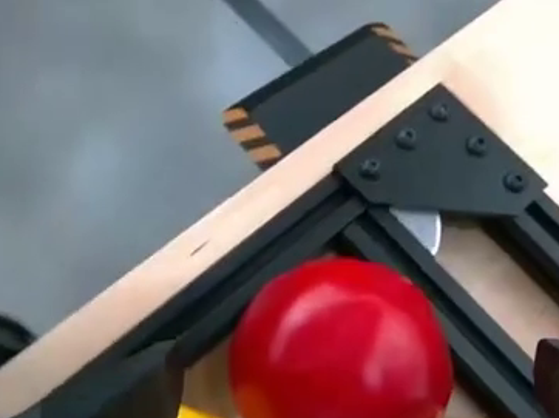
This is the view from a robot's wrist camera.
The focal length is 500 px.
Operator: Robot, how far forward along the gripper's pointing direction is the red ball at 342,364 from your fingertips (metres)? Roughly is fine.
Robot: Still 0.03 m.
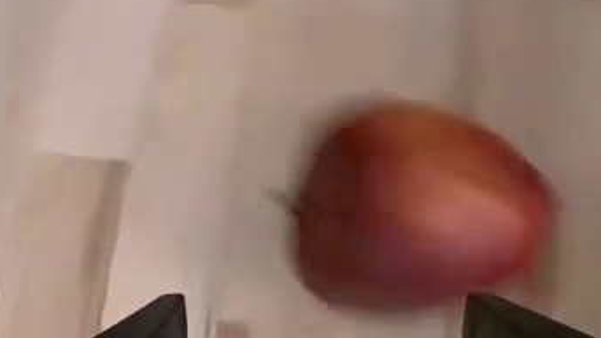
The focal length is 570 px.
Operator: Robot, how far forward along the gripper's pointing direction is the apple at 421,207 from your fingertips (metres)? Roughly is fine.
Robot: Still 0.06 m.
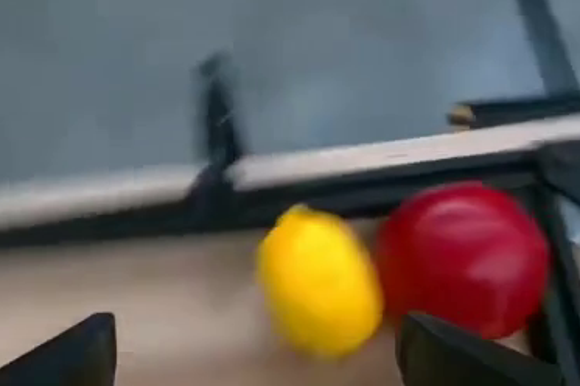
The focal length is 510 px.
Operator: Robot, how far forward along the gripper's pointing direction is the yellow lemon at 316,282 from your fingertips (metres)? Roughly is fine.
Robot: Still 0.10 m.
